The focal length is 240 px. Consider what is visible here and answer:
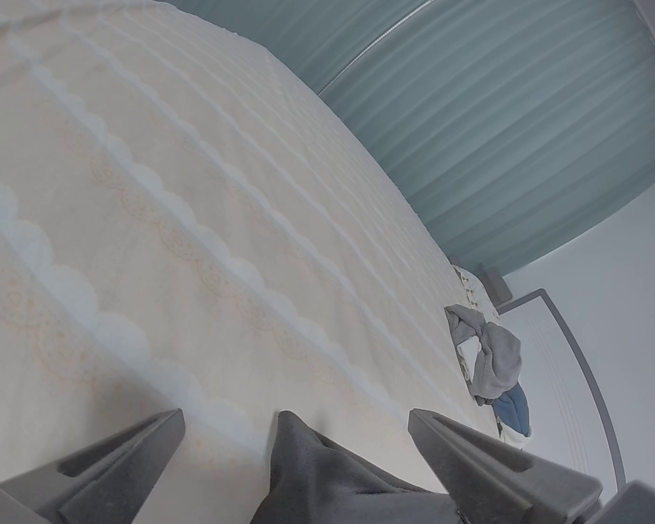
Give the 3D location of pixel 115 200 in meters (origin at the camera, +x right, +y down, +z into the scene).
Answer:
(-0.105, -0.035, 0.097)

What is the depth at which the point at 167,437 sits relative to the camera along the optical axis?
2.32 inches

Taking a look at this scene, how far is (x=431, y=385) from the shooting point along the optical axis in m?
0.281

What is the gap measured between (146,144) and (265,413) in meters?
0.180

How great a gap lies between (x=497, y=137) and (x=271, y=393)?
1680 millimetres

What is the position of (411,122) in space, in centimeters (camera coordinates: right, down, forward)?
(47.7, -77.5, 127.2)

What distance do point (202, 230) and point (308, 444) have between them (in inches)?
5.12

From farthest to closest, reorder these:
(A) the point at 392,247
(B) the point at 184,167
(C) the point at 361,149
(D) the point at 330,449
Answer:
(C) the point at 361,149 → (A) the point at 392,247 → (B) the point at 184,167 → (D) the point at 330,449

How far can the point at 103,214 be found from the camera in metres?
0.088

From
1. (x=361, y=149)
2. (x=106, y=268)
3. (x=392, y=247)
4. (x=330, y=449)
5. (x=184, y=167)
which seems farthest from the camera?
(x=361, y=149)

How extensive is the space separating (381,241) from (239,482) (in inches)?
14.84

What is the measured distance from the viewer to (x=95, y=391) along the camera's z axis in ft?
0.176

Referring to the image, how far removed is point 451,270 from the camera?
1.182 m

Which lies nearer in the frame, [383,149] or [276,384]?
[276,384]

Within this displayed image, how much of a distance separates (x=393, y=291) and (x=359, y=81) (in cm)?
134.4

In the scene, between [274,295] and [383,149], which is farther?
[383,149]

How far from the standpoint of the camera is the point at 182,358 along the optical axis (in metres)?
0.087

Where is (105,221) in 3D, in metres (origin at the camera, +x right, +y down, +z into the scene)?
(-0.103, -0.023, 0.088)

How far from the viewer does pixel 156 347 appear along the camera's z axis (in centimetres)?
8.1

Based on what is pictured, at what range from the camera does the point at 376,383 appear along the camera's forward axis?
188 millimetres

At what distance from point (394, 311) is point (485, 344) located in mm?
331

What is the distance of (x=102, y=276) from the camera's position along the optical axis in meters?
0.076

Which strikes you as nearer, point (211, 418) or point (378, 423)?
point (211, 418)
